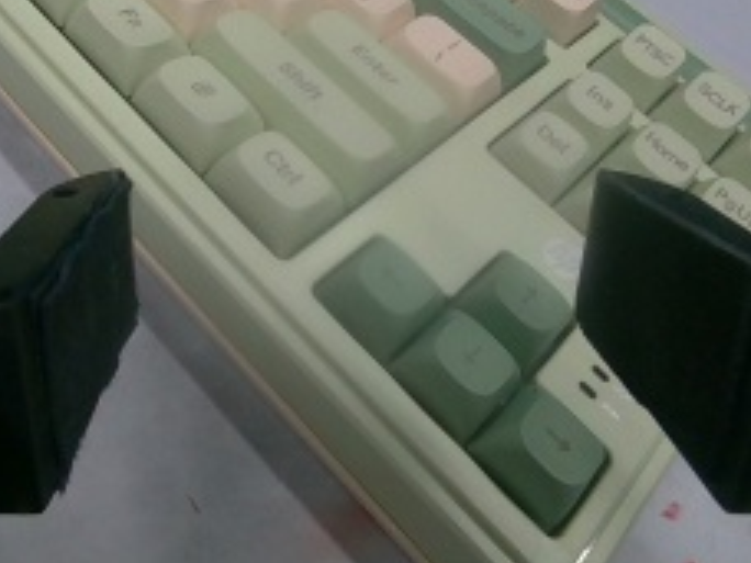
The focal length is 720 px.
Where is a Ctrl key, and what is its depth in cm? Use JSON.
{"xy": [265, 179], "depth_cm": 13.4}
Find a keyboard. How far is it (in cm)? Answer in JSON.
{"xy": [271, 21], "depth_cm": 16.3}
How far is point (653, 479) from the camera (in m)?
0.127
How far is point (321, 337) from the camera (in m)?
0.126
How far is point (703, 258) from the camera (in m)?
0.077
